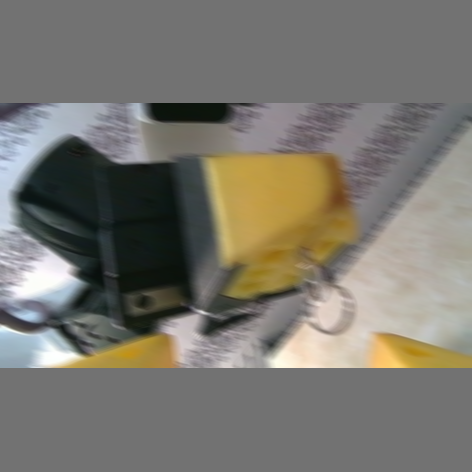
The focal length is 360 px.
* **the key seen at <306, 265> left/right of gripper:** right
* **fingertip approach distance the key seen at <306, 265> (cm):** 3.3
